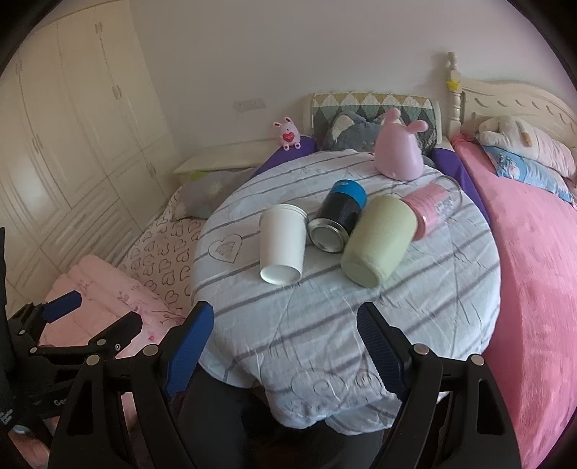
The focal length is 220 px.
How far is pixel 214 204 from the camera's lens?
1184 mm

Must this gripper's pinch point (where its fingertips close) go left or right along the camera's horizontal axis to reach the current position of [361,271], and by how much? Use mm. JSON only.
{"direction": "right", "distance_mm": 88}

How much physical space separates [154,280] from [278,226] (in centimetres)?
97.9

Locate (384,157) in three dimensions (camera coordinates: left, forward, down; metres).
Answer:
(-0.210, 0.407, -0.189)

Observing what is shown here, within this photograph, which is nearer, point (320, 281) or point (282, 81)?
point (320, 281)

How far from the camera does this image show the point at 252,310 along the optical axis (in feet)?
0.904

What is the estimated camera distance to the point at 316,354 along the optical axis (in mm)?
220

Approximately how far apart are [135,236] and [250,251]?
1.811m

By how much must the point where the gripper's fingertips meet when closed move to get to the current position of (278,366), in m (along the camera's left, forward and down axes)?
(0.008, 0.095, 0.096)

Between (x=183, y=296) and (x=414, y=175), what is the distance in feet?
3.059

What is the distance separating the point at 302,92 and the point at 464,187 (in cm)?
107.0

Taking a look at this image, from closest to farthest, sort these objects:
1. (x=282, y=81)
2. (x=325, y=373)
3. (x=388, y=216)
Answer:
(x=325, y=373) → (x=388, y=216) → (x=282, y=81)

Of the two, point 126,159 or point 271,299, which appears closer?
point 271,299

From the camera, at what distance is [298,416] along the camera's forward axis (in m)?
0.242

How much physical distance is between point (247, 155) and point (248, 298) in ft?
4.202

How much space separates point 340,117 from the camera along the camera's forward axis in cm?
93.8

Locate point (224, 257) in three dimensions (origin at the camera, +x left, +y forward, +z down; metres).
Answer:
(0.097, 0.354, 0.017)

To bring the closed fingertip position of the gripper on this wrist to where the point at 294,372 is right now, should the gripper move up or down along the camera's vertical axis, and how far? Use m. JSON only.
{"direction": "down", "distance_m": 0.099}

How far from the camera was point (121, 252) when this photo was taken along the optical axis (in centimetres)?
153.3

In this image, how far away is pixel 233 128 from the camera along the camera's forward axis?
152.8cm

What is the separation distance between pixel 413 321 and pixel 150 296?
81.1 cm

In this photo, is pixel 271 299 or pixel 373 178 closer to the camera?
pixel 271 299

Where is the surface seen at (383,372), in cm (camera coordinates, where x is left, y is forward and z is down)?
(-4.3, 7.9, 5.4)

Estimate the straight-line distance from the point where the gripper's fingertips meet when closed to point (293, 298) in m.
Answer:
0.151

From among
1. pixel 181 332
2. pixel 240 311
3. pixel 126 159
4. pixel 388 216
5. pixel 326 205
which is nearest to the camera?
pixel 181 332

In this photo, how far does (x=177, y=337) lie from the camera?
82 millimetres

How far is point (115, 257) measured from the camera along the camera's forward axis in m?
1.475
